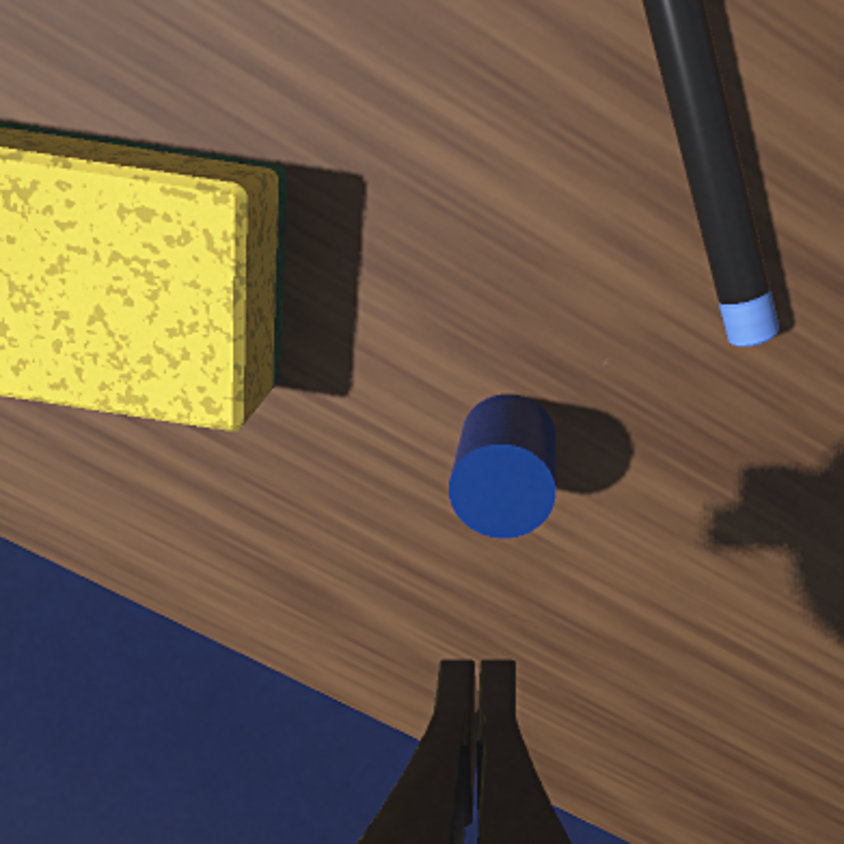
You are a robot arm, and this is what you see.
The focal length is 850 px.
[request] If I wanted my jaws lined up with the cap, how far would I slide sideways in mm? No need to be exact. Tell me briefly.
[reply] Something like 4 mm right.
[request] The marker sideways from the fingers: how far in mm? No need to be exact. Tell me briefly.
[reply] 45 mm right.
[request] Current distance from fingertips to the sponge in mm? No need to be exact. Tell me briefly.
[reply] approx 128 mm
[request] What's the horizontal offset of point (70, 318) from the tool tip in this view in mm? No need to be exact. Tell me briefly.
[reply] Probably 94 mm left.
